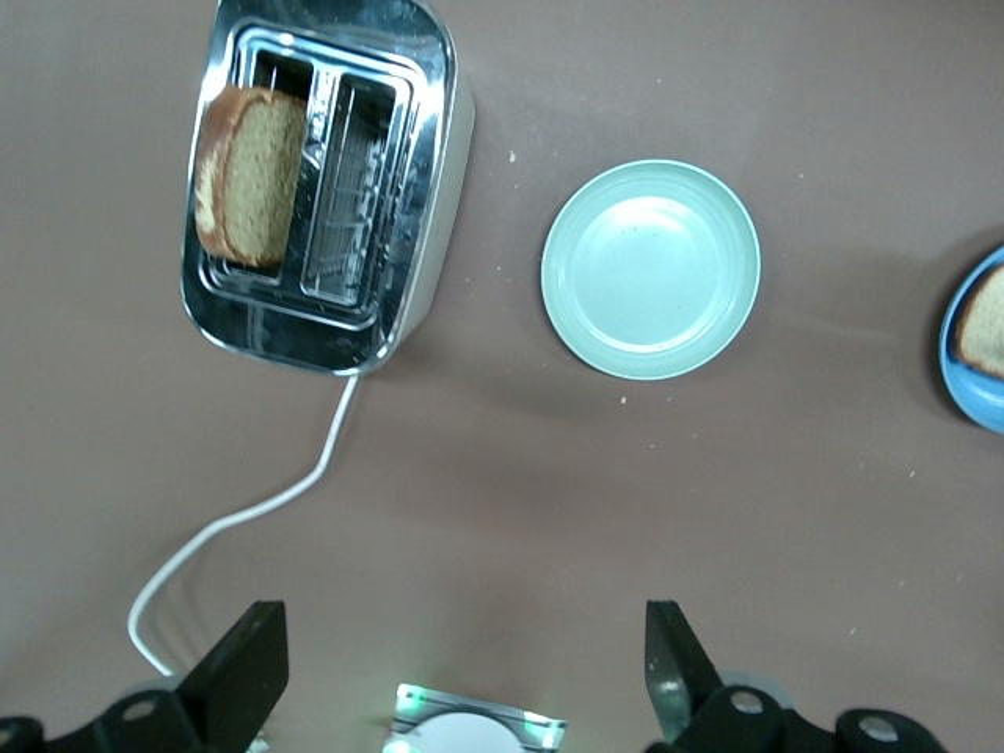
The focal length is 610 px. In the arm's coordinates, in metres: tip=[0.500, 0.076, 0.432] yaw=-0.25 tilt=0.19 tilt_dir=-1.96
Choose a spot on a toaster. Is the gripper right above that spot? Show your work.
Toaster: at (371, 66)
Going straight down, the gripper lands at: (507, 321)
Offset right in the picture ≈ -0.073 m
Offset up in the picture ≈ 0.189 m
Picture right, in the arm's axes = (cos(yaw), sin(yaw)) = (cos(-0.25), sin(-0.25)) = (0.969, -0.247)
Picture up, in the arm's axes = (-sin(yaw), cos(yaw)) = (0.247, 0.969)
Move = offset right × picture right + offset up × picture up = -0.073 × (0.969, -0.247) + 0.189 × (0.247, 0.969) = (-0.024, 0.201) m
Goal = tip + move = (0.500, 0.076) + (-0.024, 0.201) = (0.476, 0.277) m
Distance to move = √((-0.024)² + 0.201²) = 0.202 m
Lined up (within 0.02 m)? 0.202 ≥ 0.02, so no
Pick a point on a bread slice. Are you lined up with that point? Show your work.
Bread slice: at (253, 129)
Going straight down, the gripper lands at: (507, 321)
Offset right in the picture ≈ -0.138 m
Offset up in the picture ≈ 0.153 m
Picture right, in the arm's axes = (cos(yaw), sin(yaw)) = (cos(-0.25), sin(-0.25)) = (0.969, -0.247)
Picture up, in the arm's axes = (-sin(yaw), cos(yaw)) = (0.247, 0.969)
Move = offset right × picture right + offset up × picture up = -0.138 × (0.969, -0.247) + 0.153 × (0.247, 0.969) = (-0.096, 0.182) m
Goal = tip + move = (0.500, 0.076) + (-0.096, 0.182) = (0.404, 0.258) m
Distance to move = √((-0.096)² + 0.182²) = 0.206 m
Lined up (within 0.02 m)? 0.206 ≥ 0.02, so no
